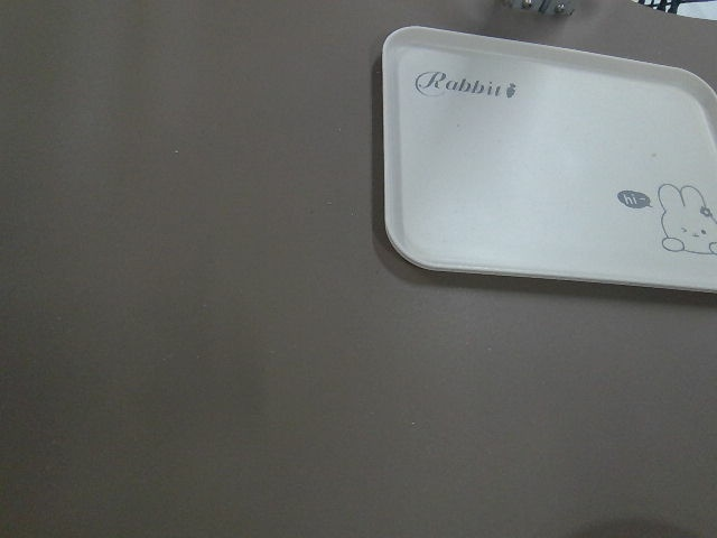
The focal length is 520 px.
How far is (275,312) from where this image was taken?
1.044 ft

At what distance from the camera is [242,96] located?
38.2 centimetres

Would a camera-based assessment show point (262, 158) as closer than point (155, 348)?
No

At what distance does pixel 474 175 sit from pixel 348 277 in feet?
0.424

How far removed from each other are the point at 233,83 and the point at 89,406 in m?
0.243

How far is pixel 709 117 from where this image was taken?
0.460 meters

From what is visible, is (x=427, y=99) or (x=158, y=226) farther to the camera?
(x=427, y=99)

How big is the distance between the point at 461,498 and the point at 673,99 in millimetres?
397

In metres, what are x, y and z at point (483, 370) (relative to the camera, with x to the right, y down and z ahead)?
(0.078, 0.061, 0.326)

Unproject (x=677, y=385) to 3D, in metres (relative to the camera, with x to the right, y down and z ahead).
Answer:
(0.211, 0.075, 0.345)

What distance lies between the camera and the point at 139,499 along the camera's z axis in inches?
10.42

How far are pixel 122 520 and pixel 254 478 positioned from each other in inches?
2.63

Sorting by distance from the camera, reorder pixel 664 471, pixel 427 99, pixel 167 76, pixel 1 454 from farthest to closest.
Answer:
pixel 427 99, pixel 167 76, pixel 664 471, pixel 1 454

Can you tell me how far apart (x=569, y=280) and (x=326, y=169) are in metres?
0.187

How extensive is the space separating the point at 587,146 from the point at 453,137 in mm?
114

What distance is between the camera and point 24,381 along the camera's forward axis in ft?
0.913

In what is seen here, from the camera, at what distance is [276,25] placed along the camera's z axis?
0.418 m

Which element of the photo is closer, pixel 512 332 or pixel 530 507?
pixel 530 507

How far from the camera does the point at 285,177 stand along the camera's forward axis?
360mm

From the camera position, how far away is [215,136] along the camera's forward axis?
36.4 centimetres

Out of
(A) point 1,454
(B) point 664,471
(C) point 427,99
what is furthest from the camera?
(C) point 427,99

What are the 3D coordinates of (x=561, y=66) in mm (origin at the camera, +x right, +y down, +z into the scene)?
(177, -179, 453)

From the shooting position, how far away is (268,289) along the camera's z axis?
0.324 metres
